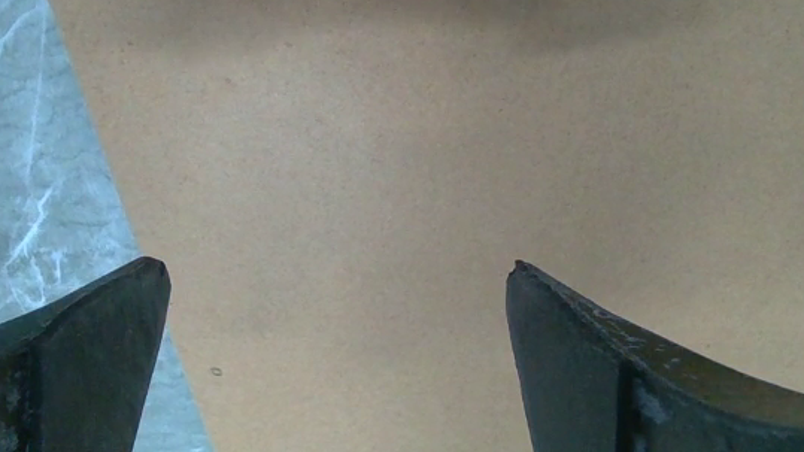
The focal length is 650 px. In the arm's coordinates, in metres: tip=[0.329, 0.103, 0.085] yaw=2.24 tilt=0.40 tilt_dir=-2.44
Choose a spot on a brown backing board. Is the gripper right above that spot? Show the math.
Brown backing board: at (604, 57)
Where the gripper would land: (346, 143)
Gap right in the picture ~ 0.080 m
Gap up in the picture ~ 0.031 m
Picture right, in the arm's axes = (cos(yaw), sin(yaw)) = (cos(2.24), sin(2.24)) = (-0.620, 0.784)
Picture up, in the arm's axes = (-sin(yaw), cos(yaw)) = (-0.784, -0.620)
Move = gap right * picture right + gap up * picture up = 0.080 * (-0.620, 0.784) + 0.031 * (-0.784, -0.620) = (-0.074, 0.043) m
Goal = tip + move = (0.329, 0.103) + (-0.074, 0.043) = (0.255, 0.146) m
Length of the move = sqrt((-0.074)**2 + 0.043**2) = 0.086 m
Lined up (within 0.02 m)? 0.086 >= 0.02, so no
